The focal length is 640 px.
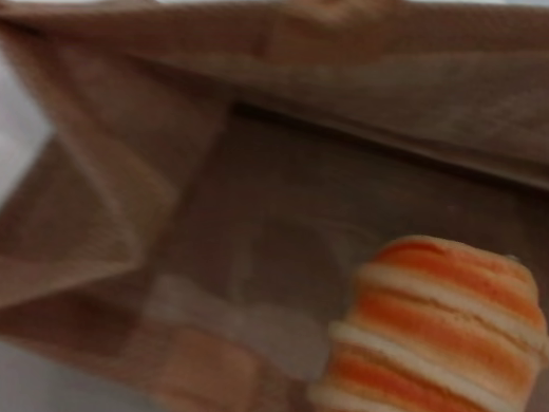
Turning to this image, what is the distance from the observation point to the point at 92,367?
0.281 meters

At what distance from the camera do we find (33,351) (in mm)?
277

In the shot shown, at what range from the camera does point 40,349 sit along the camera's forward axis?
27.8cm

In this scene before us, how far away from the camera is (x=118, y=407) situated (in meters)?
0.276

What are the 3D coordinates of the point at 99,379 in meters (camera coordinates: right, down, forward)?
(-0.076, 0.075, 0.280)

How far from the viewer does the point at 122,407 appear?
10.90 inches

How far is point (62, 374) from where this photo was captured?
27.6cm

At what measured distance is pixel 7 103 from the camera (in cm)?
34.2

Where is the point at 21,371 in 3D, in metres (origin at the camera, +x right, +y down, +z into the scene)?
(-0.106, 0.069, 0.271)

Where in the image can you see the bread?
(434, 342)

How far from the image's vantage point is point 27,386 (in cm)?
26.9
